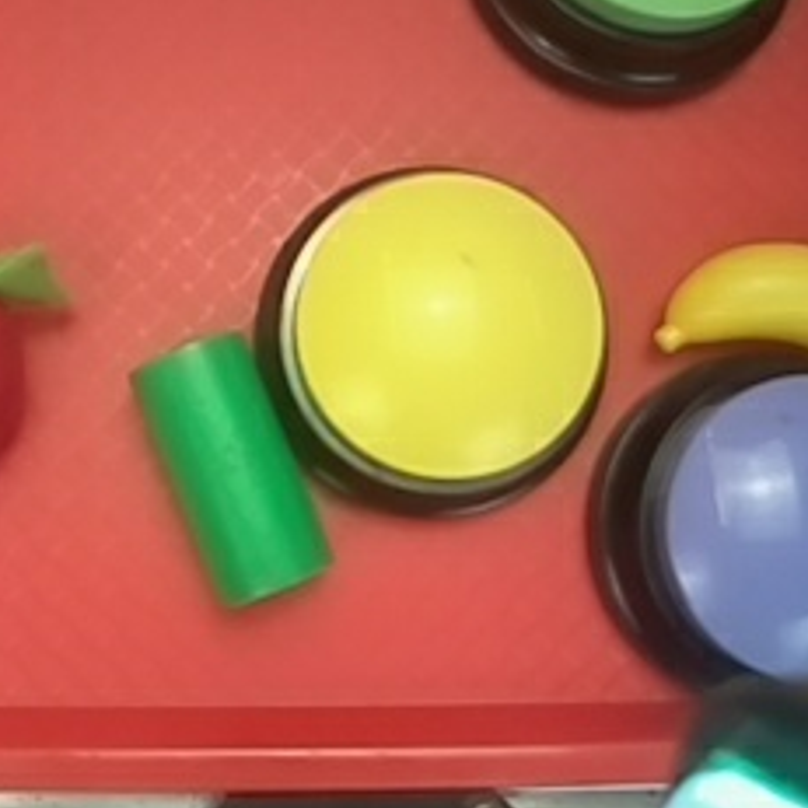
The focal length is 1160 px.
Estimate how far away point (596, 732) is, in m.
0.28
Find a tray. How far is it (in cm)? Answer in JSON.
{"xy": [64, 718], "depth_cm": 27.7}
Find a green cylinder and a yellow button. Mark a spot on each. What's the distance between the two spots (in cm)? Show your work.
Green cylinder: pixel (229, 473), depth: about 26.5 cm
Yellow button: pixel (438, 323), depth: about 25.7 cm
Offset across the image: about 5.8 cm
Depth offset = 26.5 - 25.7 = 0.8 cm
Total distance = sqrt(offset across the image^2 + depth offset^2) = sqrt(5.8^2 + 0.8^2) = 5.9 cm
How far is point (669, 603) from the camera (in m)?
0.26
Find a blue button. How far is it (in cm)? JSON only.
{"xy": [802, 522], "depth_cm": 25.2}
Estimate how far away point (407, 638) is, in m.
0.28
